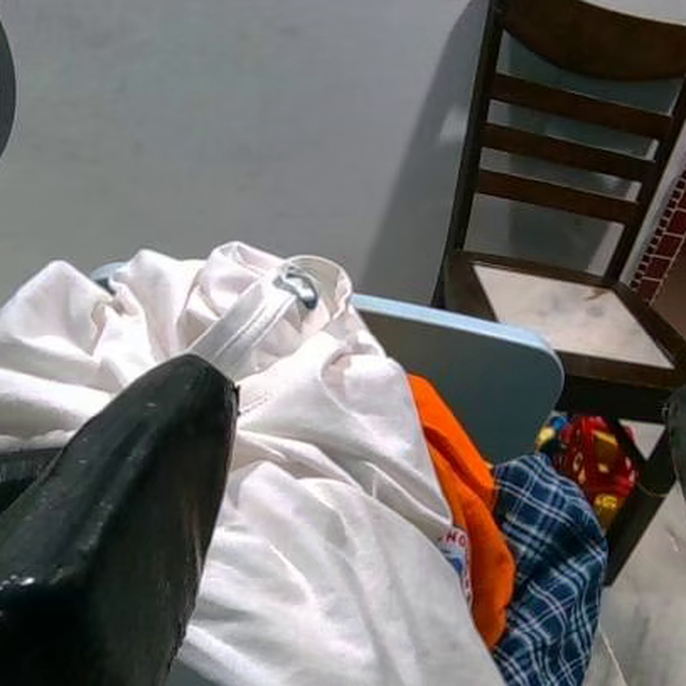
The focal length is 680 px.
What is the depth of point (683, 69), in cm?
114.1
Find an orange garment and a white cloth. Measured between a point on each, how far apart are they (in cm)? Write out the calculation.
Orange garment: at (464, 477), depth ≈ 39.2 cm
White cloth: at (334, 624), depth ≈ 22.4 cm
Offset across the image ≈ 6.4 cm
Depth offset = 39.2 - 22.4 = 16.8 cm
Distance = √(offset across the image² + depth offset²) = √(6.4² + 16.8²) = 18.0 cm
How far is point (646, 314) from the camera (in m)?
1.154
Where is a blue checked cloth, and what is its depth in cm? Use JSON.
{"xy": [543, 514], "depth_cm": 39.0}
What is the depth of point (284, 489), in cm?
26.2
